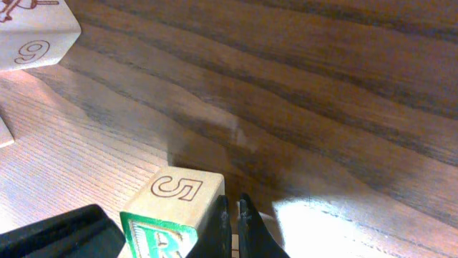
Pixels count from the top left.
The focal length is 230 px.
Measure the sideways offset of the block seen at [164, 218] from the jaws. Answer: left by 2.0 centimeters
